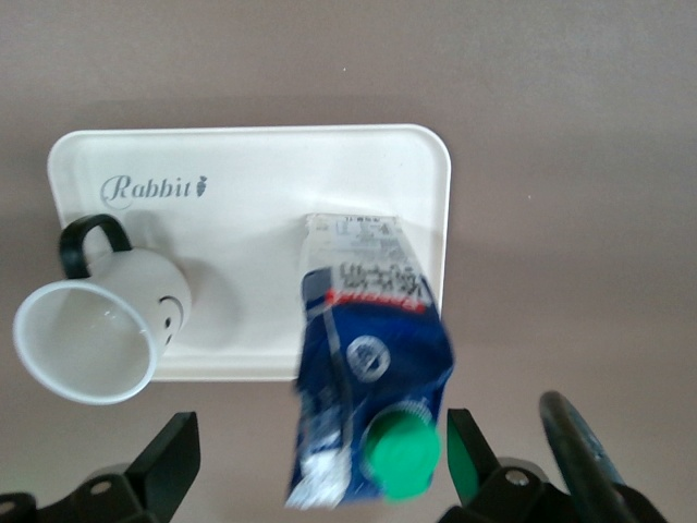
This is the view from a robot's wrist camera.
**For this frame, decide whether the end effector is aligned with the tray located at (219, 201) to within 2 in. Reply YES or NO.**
NO

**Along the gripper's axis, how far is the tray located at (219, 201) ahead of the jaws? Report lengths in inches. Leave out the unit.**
7.1

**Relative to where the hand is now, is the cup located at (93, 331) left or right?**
left

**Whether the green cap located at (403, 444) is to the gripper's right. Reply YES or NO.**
YES

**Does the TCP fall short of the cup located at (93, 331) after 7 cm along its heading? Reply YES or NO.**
YES

